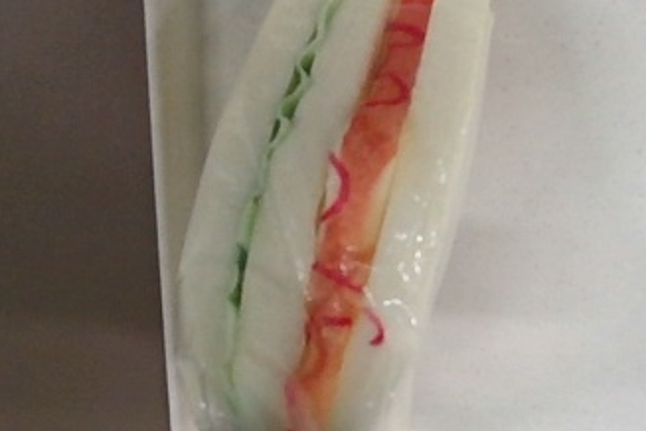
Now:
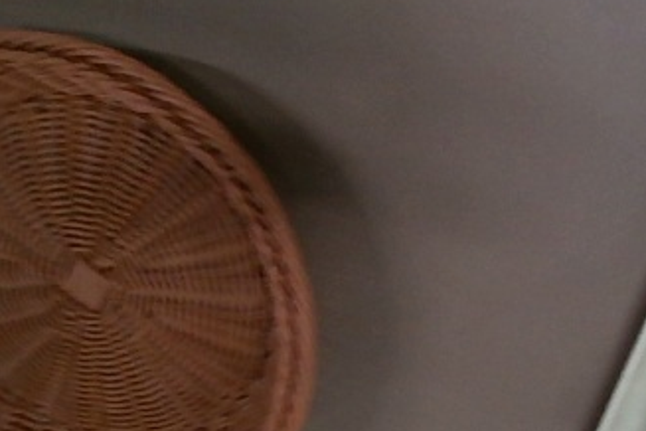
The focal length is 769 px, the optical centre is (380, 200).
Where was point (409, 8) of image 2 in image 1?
out of view
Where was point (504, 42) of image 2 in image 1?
out of view
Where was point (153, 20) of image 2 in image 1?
out of view
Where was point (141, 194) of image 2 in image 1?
out of view
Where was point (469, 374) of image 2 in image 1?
out of view
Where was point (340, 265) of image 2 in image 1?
out of view
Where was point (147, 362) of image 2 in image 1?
out of view
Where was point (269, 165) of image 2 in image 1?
out of view
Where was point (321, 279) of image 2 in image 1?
out of view
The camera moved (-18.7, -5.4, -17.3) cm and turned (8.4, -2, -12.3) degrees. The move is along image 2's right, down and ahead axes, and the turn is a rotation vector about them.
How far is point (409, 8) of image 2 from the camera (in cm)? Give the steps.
Same point in image 1: out of view, so can't triangulate
Depth by eye ~ 37.6 cm
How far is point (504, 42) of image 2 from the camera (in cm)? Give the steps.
Same point in image 1: out of view, so can't triangulate
Depth by eye ~ 37.1 cm
